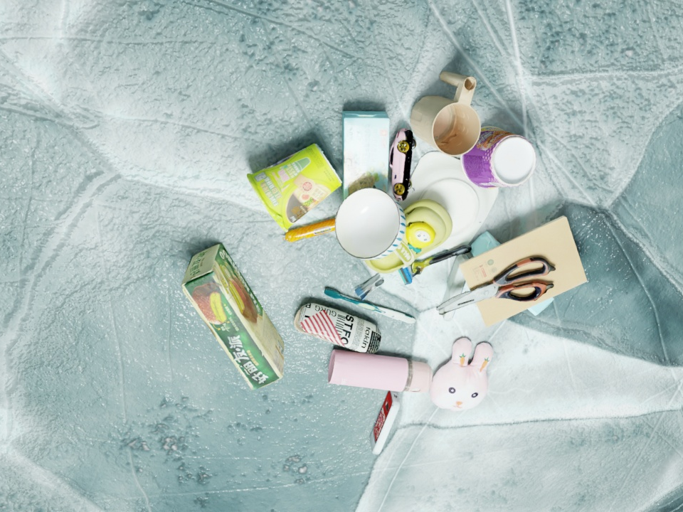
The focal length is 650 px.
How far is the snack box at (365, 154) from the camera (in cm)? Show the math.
Edge pixels: (345, 110), (344, 197)
Real size ≈ 14.5 cm
Apparent size = √((345 - 344)² + (197 - 110)²) = 87 px
Distance = focal length · real size / apparent size = 650 · 14.5 / 87 = 108.3 cm
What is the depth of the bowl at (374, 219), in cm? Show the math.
Edge pixels: (369, 188), (369, 259)
Real size ≈ 11.7 cm
Apparent size = 259 - 188 = 71 px
Distance = focal length · real size / apparent size = 650 · 11.7 / 71 = 107.1 cm
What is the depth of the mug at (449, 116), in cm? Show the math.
Edge pixels: (447, 71), (447, 154)
Real size ≈ 13.3 cm
Apparent size = 154 - 71 = 83 px
Distance = focal length · real size / apparent size = 650 · 13.3 / 83 = 104.2 cm
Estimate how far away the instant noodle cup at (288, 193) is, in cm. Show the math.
Edge pixels: (264, 205), (331, 164)
Real size ≈ 12.7 cm
Apparent size = √((331 - 264)² + (205 - 164)²) = 79 px
Distance = focal length · real size / apparent size = 650 · 12.7 / 79 = 104.5 cm
